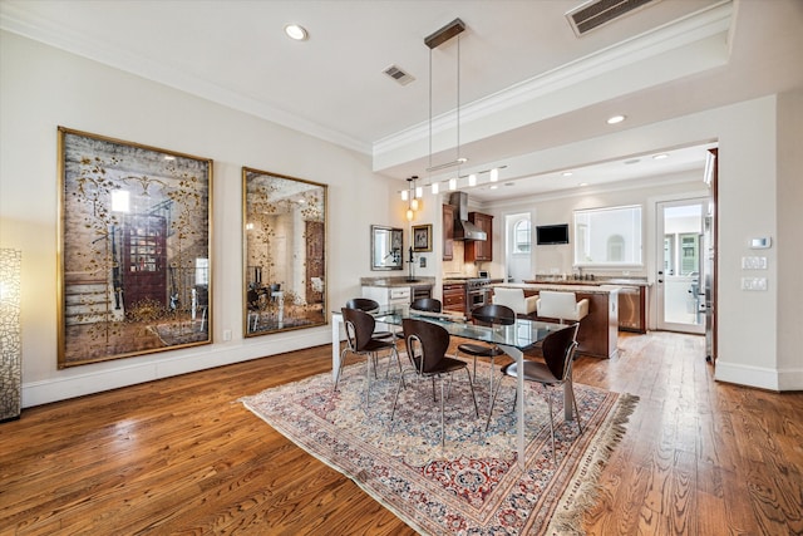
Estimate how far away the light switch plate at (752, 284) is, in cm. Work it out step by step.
Endpoints: (741, 284), (767, 284)
Real span ≈ 24.6 cm
Apparent span = 767 - 741 = 26 px
Focal length ≈ 320 px
Distance from the camera = focal length · real span / apparent span = 320 · 24.6 / 26 = 302.8 cm
